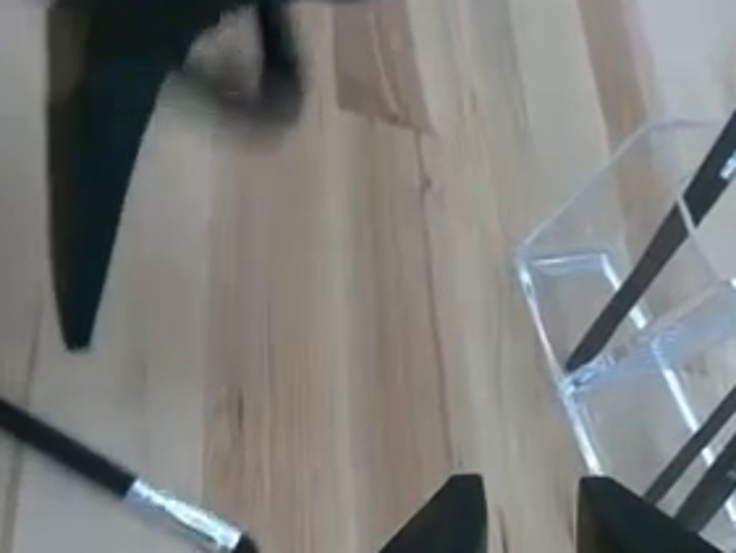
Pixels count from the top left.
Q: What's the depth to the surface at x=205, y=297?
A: 24.7 cm.
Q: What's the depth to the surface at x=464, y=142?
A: 33.2 cm.
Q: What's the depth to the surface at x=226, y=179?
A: 27.3 cm.
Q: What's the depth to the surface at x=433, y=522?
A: 8.7 cm.
